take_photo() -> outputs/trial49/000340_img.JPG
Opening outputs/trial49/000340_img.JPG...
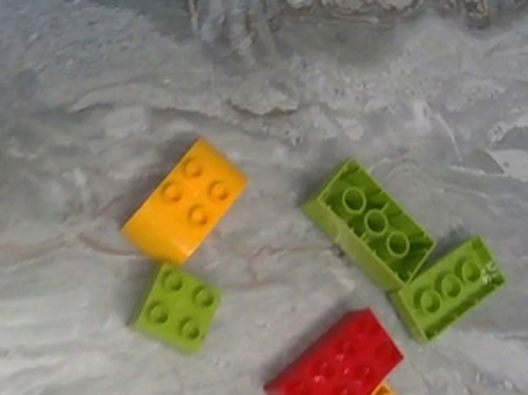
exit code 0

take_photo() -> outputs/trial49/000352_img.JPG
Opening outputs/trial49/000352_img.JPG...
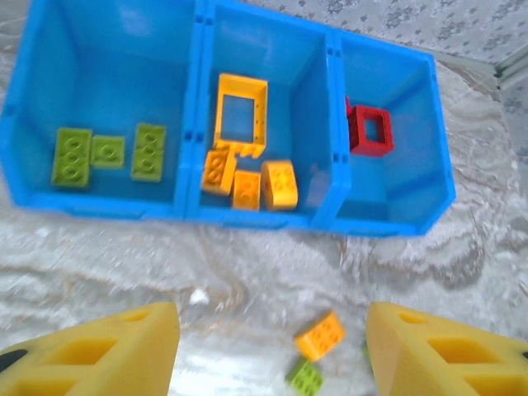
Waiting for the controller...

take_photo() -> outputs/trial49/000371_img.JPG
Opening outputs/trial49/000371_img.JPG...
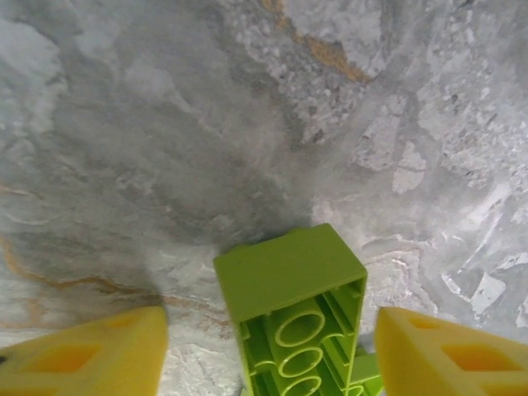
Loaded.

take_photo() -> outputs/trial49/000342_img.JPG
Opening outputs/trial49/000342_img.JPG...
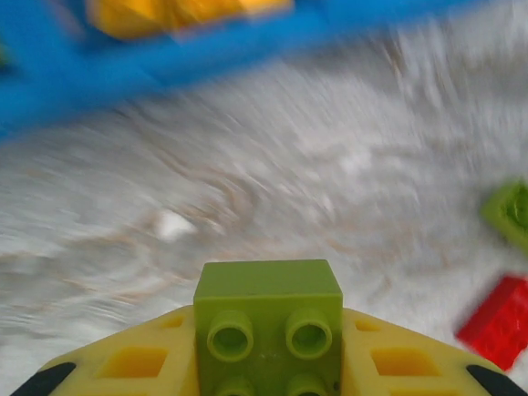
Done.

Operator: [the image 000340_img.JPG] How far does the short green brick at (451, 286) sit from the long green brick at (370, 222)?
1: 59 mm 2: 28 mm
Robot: 1
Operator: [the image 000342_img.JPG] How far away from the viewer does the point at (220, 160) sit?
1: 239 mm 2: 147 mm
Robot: 1
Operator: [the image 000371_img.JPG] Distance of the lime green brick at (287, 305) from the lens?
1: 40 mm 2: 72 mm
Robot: 2
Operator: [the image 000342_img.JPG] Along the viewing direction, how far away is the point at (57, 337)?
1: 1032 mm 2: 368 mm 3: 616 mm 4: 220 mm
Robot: 4
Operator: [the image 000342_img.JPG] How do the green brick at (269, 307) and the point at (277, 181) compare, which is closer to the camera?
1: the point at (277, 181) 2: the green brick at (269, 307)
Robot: 2
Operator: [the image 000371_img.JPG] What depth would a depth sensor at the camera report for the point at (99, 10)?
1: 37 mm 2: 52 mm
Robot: 2
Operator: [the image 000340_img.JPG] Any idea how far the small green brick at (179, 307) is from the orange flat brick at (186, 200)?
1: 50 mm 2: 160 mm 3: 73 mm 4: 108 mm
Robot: 1
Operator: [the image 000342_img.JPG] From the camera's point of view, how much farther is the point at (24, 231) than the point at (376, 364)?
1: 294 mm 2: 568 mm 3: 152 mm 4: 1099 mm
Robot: 3
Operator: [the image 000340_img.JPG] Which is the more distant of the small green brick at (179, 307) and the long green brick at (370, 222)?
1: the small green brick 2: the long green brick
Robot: 2
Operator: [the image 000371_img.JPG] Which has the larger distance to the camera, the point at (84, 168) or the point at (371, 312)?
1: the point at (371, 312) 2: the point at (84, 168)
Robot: 1
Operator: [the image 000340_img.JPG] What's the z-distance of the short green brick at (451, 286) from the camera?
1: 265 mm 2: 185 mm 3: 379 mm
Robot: 3
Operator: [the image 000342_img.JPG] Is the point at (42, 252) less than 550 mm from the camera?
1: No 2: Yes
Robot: 2
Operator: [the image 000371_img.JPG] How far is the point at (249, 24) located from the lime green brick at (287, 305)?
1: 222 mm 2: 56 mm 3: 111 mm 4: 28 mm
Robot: 2
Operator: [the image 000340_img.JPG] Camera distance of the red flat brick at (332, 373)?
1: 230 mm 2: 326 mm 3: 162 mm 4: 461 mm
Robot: 2
